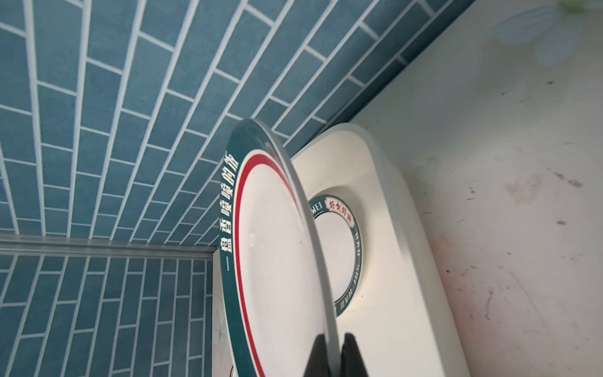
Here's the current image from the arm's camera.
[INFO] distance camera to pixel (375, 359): 31.1 centimeters.
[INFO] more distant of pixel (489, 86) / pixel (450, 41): Pixel (450, 41).
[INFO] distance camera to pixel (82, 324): 67.6 centimeters.
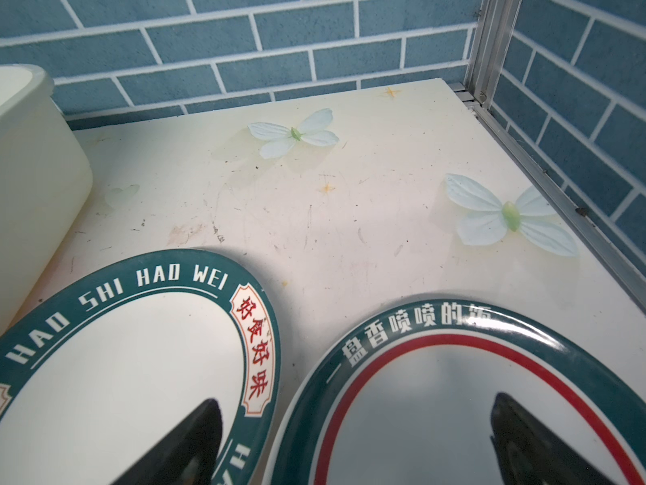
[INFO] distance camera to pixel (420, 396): 14.4 centimeters.
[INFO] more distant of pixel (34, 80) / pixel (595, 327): Pixel (34, 80).
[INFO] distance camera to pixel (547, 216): 20.7 centimeters.
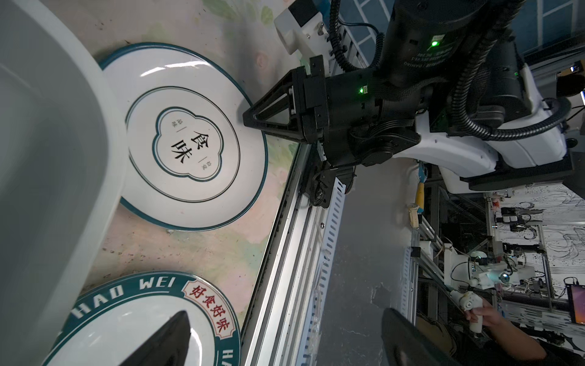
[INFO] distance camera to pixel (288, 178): 32.9 centimeters.
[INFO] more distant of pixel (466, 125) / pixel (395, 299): Pixel (395, 299).
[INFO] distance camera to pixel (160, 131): 21.1 centimeters.
